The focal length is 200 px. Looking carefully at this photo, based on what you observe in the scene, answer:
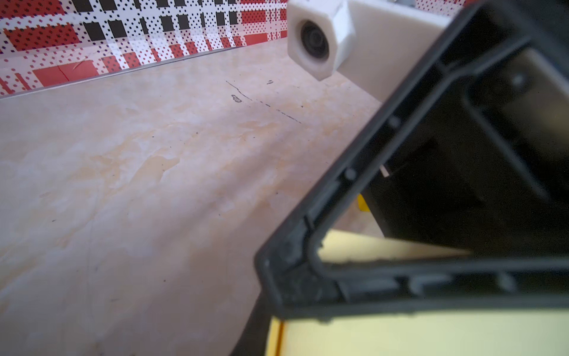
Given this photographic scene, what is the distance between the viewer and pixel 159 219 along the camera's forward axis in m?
0.161

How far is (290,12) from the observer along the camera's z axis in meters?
0.099

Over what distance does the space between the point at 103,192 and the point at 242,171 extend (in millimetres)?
117

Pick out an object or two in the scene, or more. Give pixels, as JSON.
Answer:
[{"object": "pale yellow sheet", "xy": [430, 336]}]

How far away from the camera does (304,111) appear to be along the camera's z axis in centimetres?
29.0

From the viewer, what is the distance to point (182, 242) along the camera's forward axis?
0.152 meters

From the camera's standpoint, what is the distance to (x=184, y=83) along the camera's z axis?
0.299 meters

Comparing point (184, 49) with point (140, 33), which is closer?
point (140, 33)

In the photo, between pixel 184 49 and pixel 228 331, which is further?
pixel 184 49

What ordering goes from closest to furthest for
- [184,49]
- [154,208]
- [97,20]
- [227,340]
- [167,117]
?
[227,340], [154,208], [167,117], [97,20], [184,49]

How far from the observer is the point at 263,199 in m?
0.187

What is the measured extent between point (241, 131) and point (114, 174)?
129 millimetres

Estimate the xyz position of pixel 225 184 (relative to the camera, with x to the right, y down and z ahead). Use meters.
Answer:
(-0.060, 0.008, 0.191)

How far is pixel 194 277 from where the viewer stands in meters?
0.139

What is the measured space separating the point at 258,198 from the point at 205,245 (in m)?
0.057

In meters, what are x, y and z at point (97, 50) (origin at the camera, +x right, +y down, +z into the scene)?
(-0.300, -0.183, 0.314)

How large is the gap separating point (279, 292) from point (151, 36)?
47.0 cm

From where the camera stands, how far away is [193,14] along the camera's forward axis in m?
0.385
